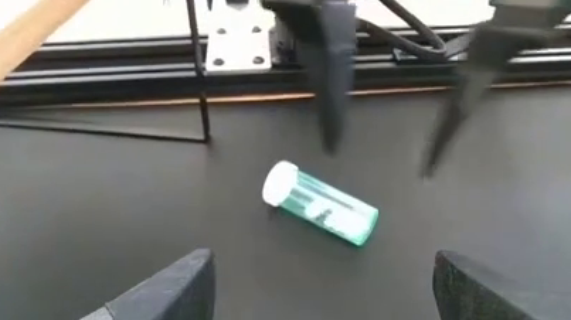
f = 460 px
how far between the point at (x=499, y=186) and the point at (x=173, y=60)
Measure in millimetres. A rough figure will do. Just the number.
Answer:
263
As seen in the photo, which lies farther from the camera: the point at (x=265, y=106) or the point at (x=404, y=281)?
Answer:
point at (x=265, y=106)
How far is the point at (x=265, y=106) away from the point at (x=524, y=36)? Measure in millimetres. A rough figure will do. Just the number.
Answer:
215
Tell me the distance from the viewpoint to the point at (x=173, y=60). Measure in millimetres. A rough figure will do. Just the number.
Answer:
382
